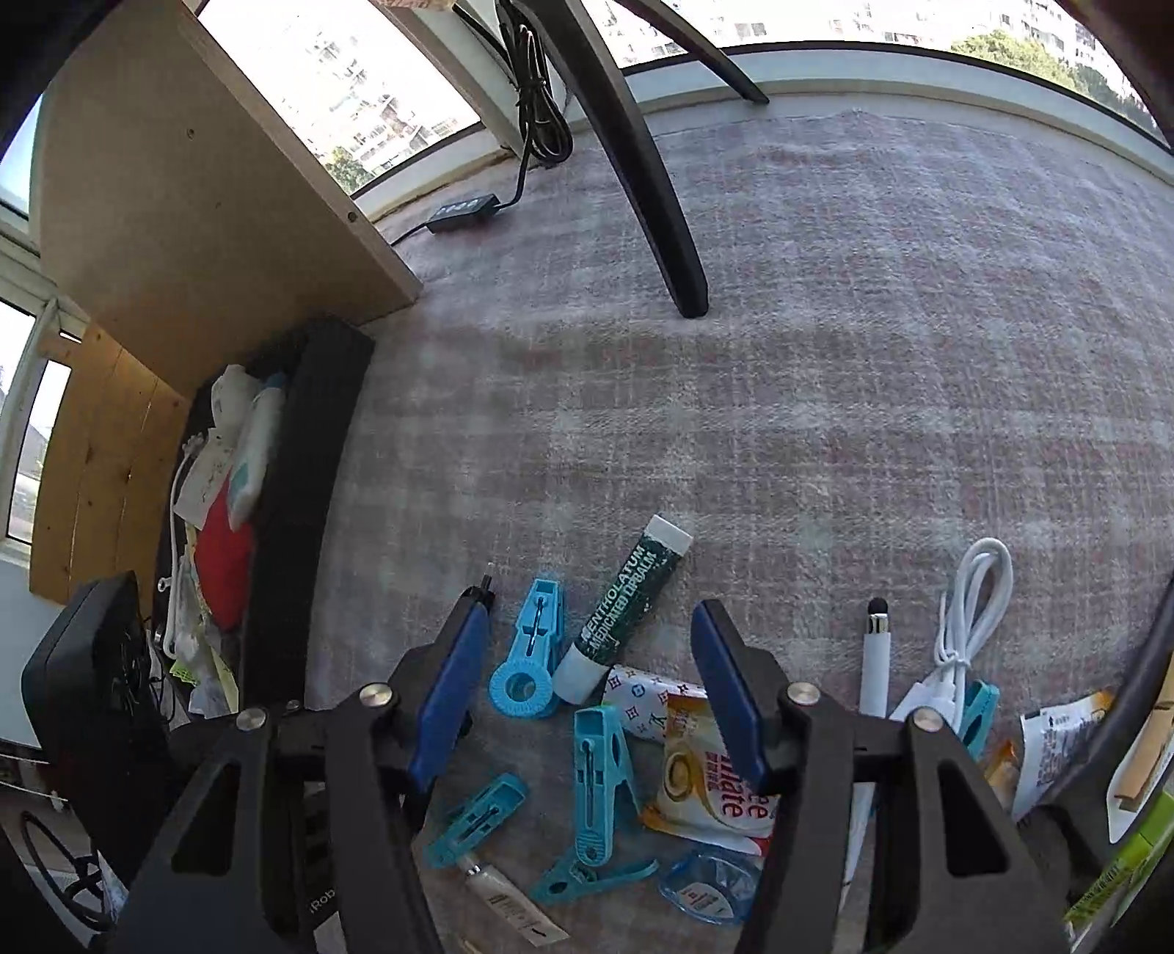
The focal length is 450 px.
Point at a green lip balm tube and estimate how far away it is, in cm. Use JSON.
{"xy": [624, 610], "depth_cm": 14.2}
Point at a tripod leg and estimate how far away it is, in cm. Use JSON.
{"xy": [646, 184], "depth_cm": 14.0}
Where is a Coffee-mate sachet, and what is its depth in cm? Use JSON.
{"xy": [705, 778], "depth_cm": 11.7}
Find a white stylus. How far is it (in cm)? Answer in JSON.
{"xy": [874, 661], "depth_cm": 11.0}
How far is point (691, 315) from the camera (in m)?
0.174
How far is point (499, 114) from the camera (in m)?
0.214
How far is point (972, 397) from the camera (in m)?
0.117
